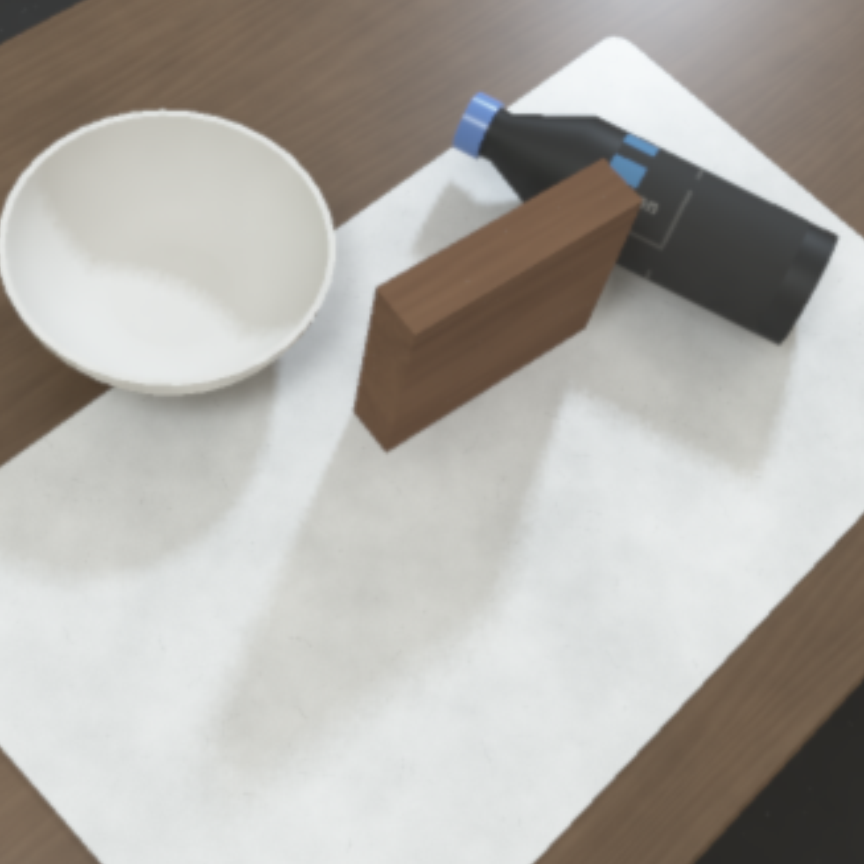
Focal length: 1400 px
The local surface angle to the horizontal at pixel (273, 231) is 46°.
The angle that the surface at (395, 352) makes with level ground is 90°.
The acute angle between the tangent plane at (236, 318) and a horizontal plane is 6°.
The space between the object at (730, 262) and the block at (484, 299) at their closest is 1.7 cm.
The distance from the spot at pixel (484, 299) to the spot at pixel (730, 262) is 14.8 cm.
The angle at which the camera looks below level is 62°.
